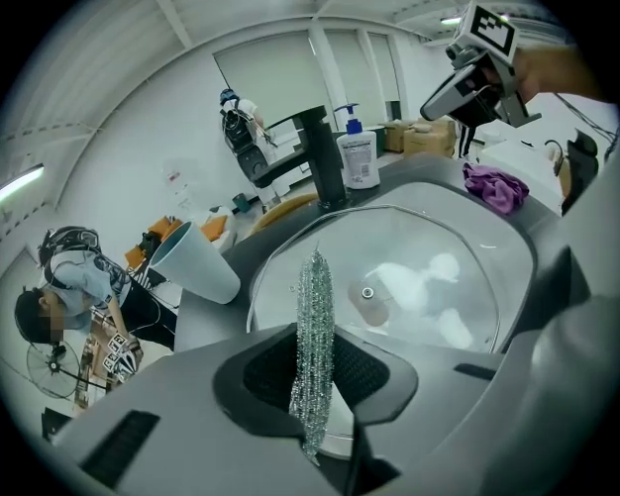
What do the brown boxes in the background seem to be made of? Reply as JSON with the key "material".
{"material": "cardboard"}
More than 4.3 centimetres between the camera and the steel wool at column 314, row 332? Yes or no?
Yes.
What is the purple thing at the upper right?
A crumpled cloth
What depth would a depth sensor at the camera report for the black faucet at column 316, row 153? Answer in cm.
22.2 centimetres.
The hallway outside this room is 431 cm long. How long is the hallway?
The hallway is 431 cm long.
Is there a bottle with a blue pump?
Yes, a white bottle with a blue pump stands behind the sink.
